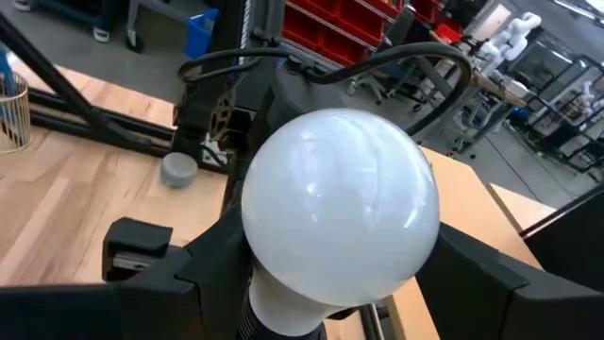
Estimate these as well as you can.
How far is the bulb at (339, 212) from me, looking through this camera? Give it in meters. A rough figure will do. 0.08 meters.
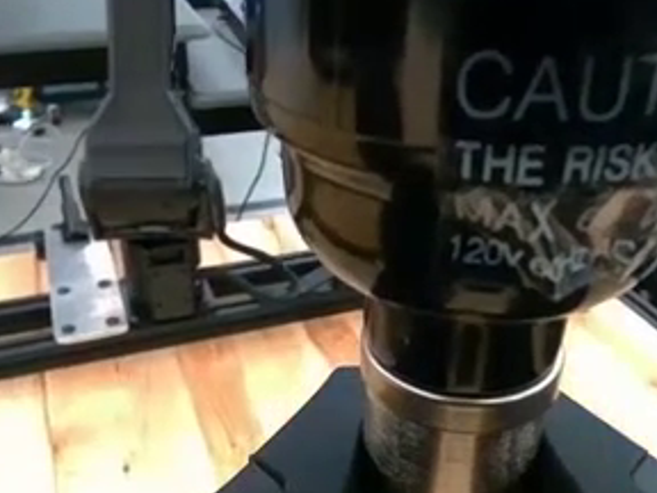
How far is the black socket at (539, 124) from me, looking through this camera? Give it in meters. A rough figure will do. 0.05 meters.
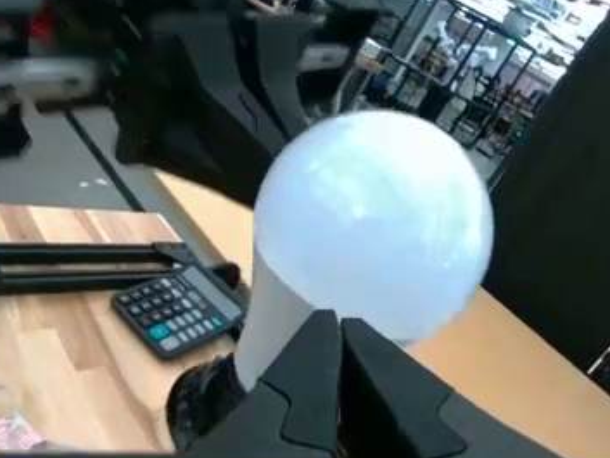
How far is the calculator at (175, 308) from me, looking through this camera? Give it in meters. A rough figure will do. 0.70 meters.
